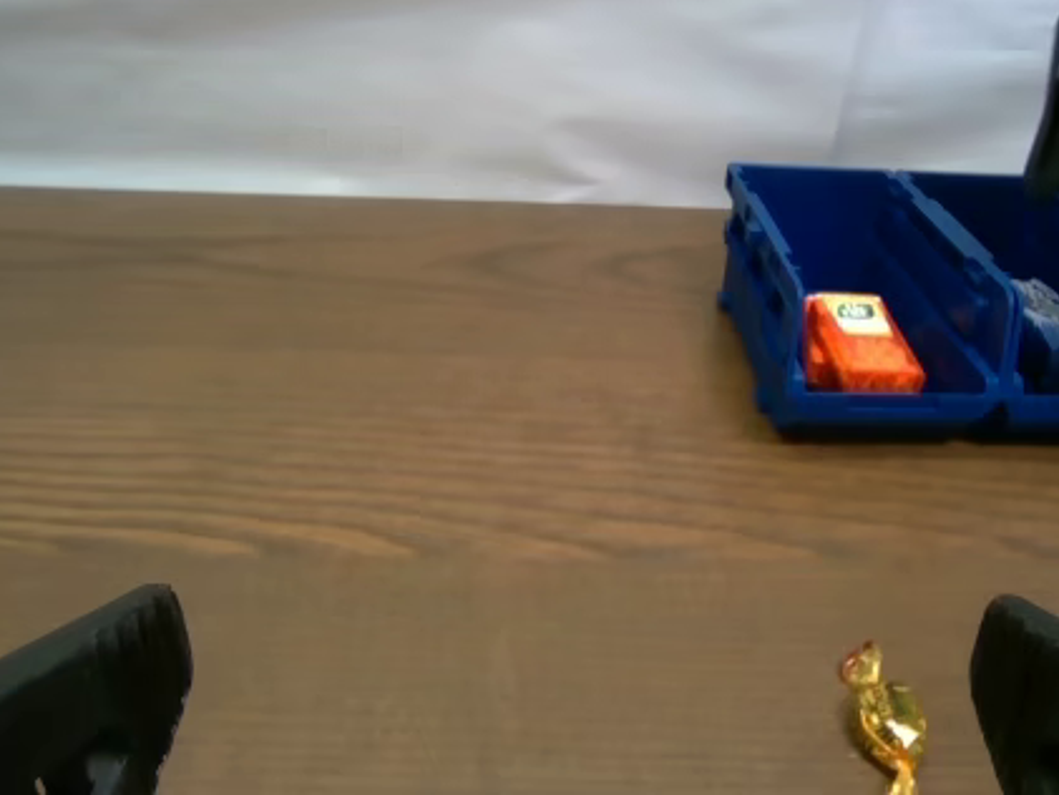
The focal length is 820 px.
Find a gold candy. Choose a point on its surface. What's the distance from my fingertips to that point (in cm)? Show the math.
Where the fingertips would meet: pixel (565, 646), depth ≈ 9.6 cm
Gold candy: pixel (886, 710), depth ≈ 25.8 cm
Ahead = object depth − fingertip depth = 25.8 − 9.6 = 16.2 cm
Right of the fingertips ≈ 10.3 cm
Down from the fingertips ≈ 8.1 cm
Straight-line distance = √(ahead² + right² + down²) = √(16.2² + 10.3² + 8.1²) = 20.8 cm
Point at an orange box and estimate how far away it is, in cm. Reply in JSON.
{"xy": [859, 353], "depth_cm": 37.4}
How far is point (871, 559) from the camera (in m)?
0.33
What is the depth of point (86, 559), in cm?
30.9
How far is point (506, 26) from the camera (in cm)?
53.6
